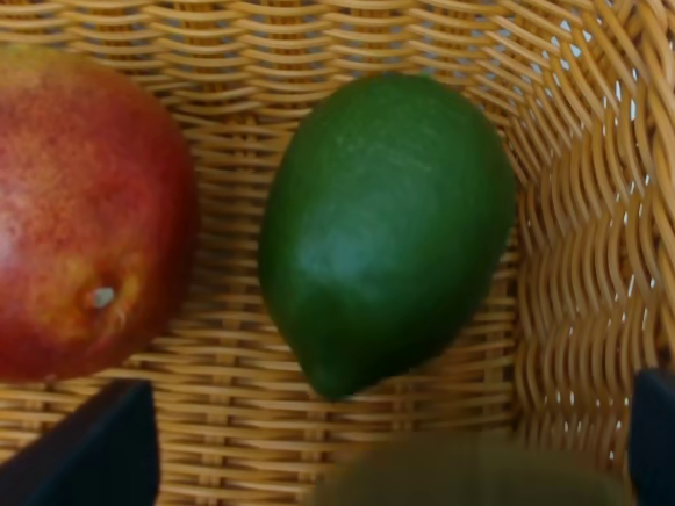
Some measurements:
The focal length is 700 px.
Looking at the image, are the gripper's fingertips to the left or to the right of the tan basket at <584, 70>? left
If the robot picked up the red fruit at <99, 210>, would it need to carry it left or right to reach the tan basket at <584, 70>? right
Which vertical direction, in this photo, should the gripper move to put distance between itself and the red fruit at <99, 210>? down
